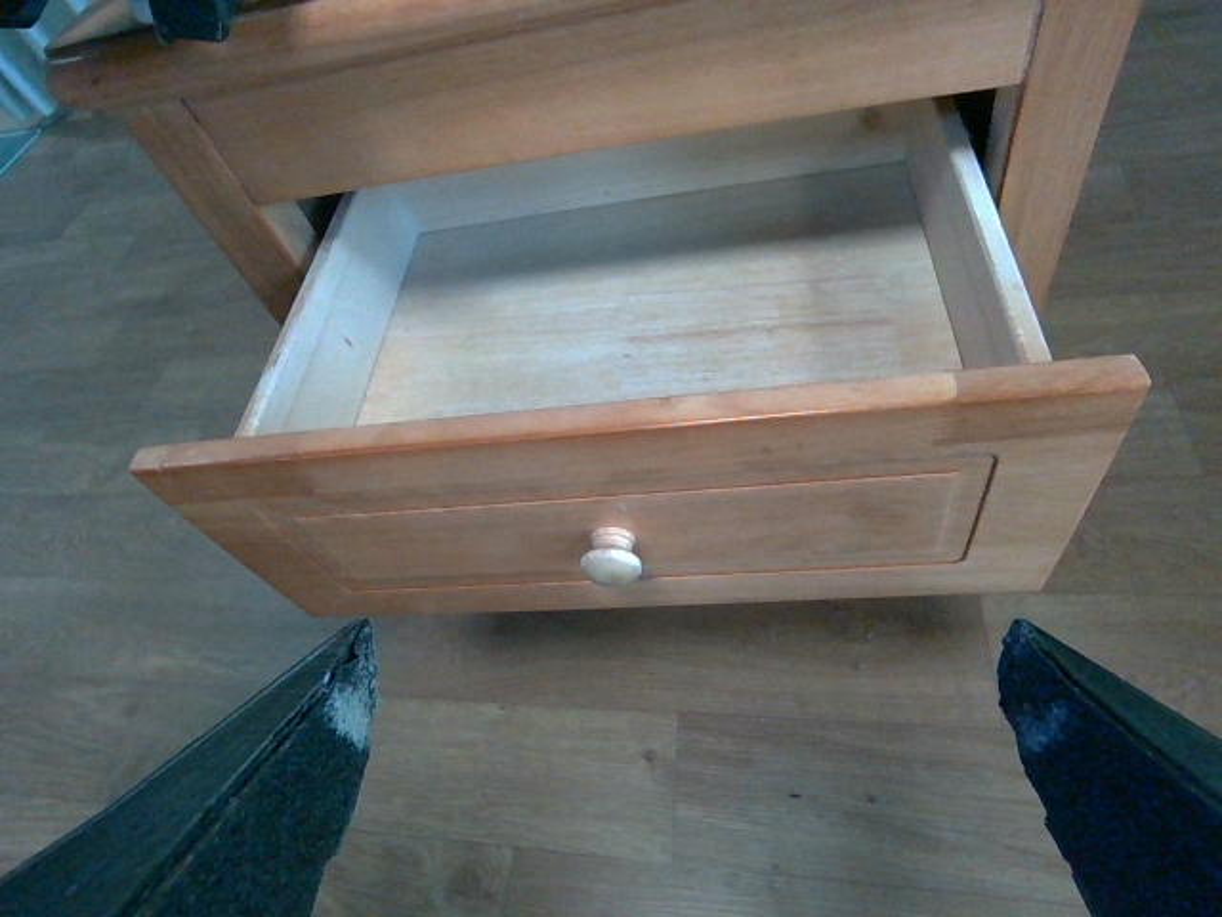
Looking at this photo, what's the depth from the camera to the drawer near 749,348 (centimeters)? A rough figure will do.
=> The drawer near 749,348 appears at a camera distance of 42 centimeters.
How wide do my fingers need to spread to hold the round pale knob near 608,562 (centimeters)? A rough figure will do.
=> The round pale knob near 608,562 is approximately 2 centimeters in width.
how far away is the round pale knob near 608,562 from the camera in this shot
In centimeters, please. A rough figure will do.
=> Seen from the camera, the round pale knob near 608,562 lies at a depth of 31 centimeters.
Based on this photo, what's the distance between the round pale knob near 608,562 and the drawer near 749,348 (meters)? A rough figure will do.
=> The real-world distance between the round pale knob near 608,562 and the drawer near 749,348 is approximately 0.17 meters.
